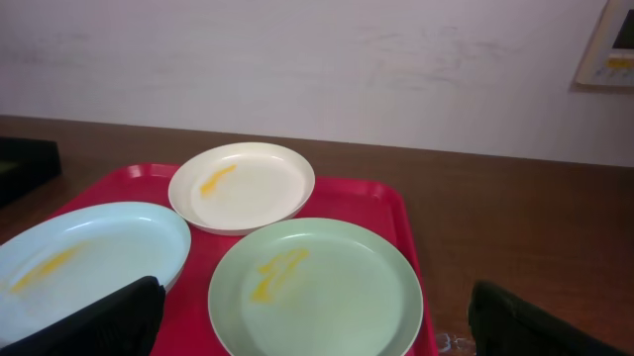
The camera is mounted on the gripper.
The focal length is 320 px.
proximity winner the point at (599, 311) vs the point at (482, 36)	The point at (599, 311)
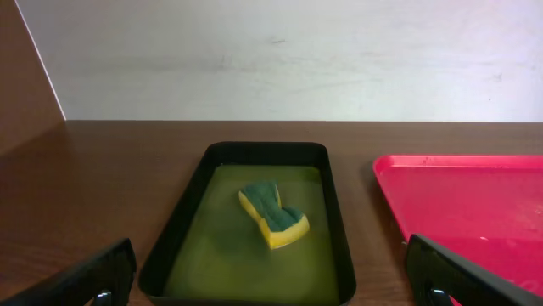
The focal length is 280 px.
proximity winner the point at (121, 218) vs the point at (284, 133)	The point at (121, 218)
